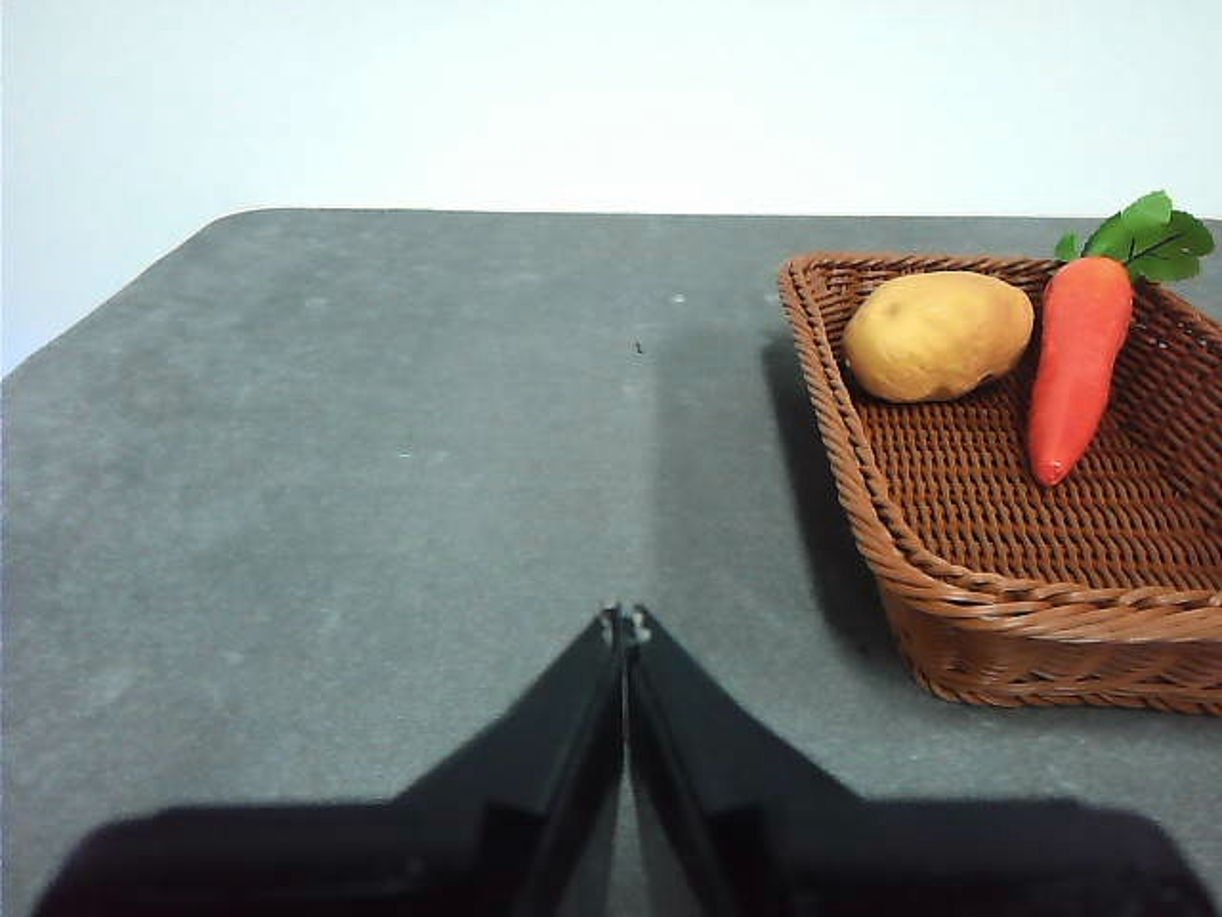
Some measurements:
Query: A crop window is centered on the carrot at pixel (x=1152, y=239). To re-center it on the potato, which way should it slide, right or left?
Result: left
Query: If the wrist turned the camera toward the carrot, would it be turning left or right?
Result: right
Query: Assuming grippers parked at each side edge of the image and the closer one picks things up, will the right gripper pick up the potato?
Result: yes
